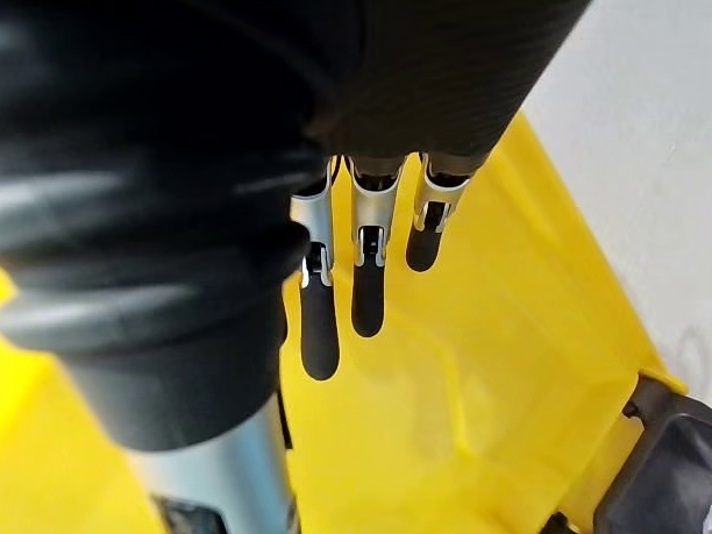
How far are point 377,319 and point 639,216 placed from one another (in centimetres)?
28.2

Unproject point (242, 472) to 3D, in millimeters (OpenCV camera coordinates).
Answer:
(-21, 39, 64)

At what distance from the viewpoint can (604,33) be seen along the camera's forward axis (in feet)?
0.906

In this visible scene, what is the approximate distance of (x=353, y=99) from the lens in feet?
0.223

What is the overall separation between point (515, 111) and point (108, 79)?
0.076 m

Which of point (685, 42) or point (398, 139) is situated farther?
point (685, 42)

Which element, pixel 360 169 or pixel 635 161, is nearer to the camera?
pixel 360 169

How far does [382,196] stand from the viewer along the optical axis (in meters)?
0.129

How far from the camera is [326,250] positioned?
0.457 feet

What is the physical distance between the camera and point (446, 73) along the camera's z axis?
0.065m

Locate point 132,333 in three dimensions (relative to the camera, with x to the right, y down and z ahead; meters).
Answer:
(-0.033, 0.010, 0.051)

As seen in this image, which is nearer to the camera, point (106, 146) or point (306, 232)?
point (106, 146)

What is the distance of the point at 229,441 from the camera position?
0.062 meters

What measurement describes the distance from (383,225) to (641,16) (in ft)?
1.058

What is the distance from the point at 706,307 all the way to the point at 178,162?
514mm

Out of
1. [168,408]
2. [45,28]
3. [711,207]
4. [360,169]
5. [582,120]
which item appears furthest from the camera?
[711,207]

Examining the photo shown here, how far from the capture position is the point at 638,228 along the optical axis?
31.5 cm

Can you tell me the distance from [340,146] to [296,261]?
0.108 ft

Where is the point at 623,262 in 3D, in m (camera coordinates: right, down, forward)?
(0.232, -0.004, 0.312)

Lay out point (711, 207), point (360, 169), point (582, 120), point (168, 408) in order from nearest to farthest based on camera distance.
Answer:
point (168, 408), point (360, 169), point (582, 120), point (711, 207)

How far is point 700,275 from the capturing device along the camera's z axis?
0.362m

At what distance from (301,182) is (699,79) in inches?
17.73

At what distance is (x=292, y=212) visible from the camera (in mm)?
122
